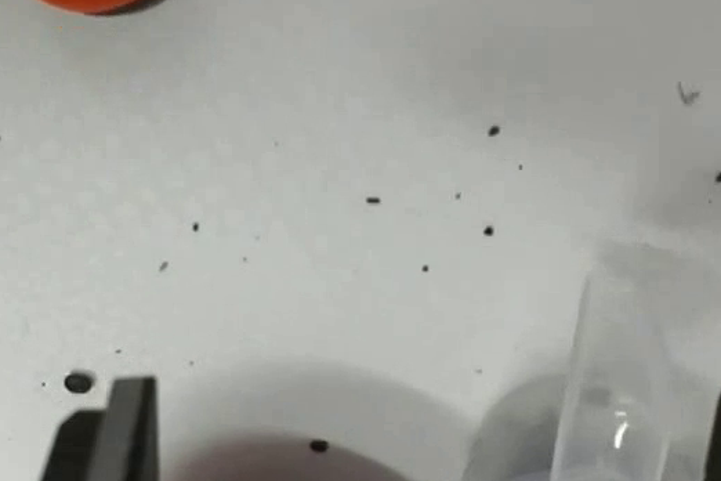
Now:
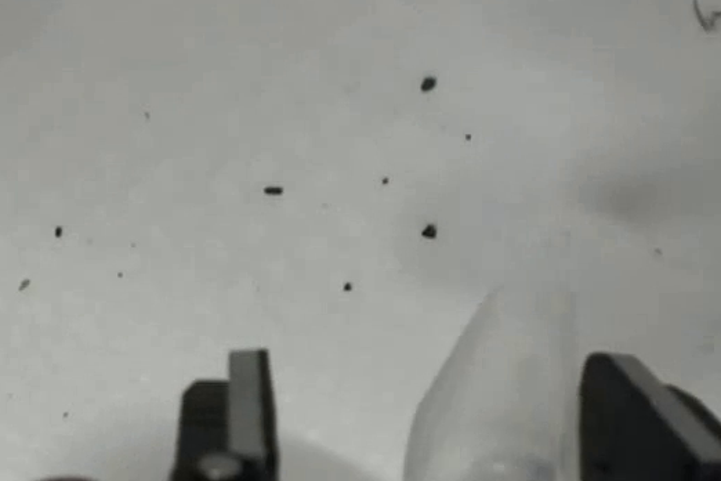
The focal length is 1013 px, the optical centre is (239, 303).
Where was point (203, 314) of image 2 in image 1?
[312, 288]
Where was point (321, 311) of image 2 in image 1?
[406, 286]
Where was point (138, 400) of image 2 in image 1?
[256, 353]
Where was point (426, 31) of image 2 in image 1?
[493, 92]
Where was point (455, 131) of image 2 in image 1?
[510, 163]
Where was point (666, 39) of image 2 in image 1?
[661, 106]
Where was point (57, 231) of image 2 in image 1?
[194, 226]
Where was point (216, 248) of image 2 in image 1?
[323, 241]
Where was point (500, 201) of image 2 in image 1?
[540, 211]
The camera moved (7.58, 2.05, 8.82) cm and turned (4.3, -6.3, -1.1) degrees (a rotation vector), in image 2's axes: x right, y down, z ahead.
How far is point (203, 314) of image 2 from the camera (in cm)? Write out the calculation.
In image 1: (312, 288)
Lens distortion: small
Corrected for the turn = (312, 288) rotated by (-4.3, 6.3, 1.1) degrees = (425, 367)
Disparity in x = 425 − 203 = 222 px
Pixels from centre = 425 − 239 = 186 px
Depth = (focal length × move right − pixels from centre × move ahead) / disparity = (1013 × 7.58 − 186 × 8.82) / 222 = (7678.54 − 1640.52) / 222 = 6038.02 / 222 = 27.2 cm
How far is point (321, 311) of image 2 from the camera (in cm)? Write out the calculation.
In image 1: (406, 286)
Lens distortion: small
Corrected for the turn = (406, 286) rotated by (-4.3, 6.3, 1.1) degrees = (523, 367)
Disparity in x = 523 − 321 = 202 px
Pixels from centre = 523 − 239 = 284 px
Depth = (focal length × move right − pixels from centre × move ahead) / disparity = (1013 × 7.58 − 284 × 8.82) / 202 = (7678.54 − 2504.88) / 202 = 5173.66 / 202 = 25.6 cm
